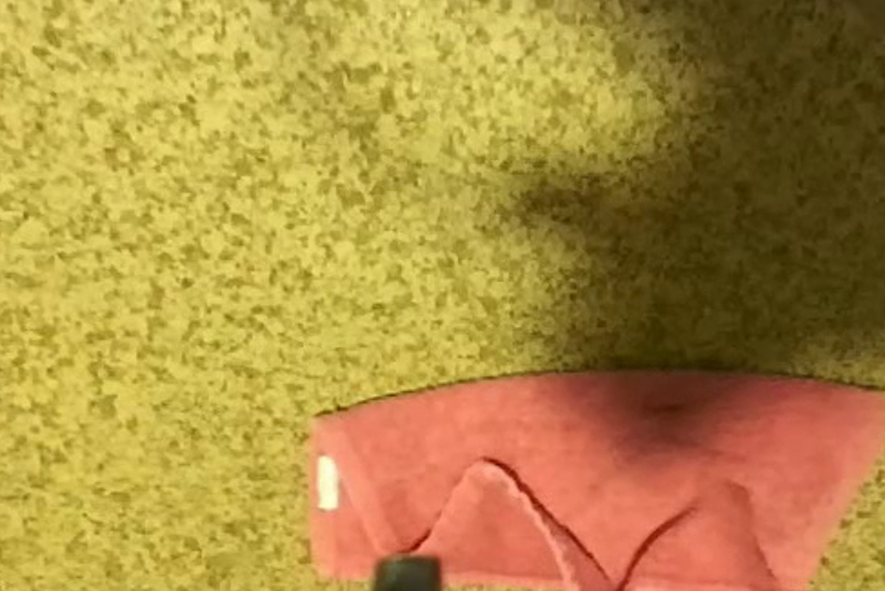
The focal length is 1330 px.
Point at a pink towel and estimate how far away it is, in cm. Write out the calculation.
Position in the image: (600, 484)
Opposite edges: (315, 492), (855, 492)
Size in pixels = 855 - 315 = 540 px
Actual size ≈ 26.0 cm
Distance = focal length × actual size / size in pixels = 1330 × 26.0 / 540 = 64.0 cm
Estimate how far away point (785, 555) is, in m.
0.663
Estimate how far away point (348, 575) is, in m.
0.667
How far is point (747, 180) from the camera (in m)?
0.580
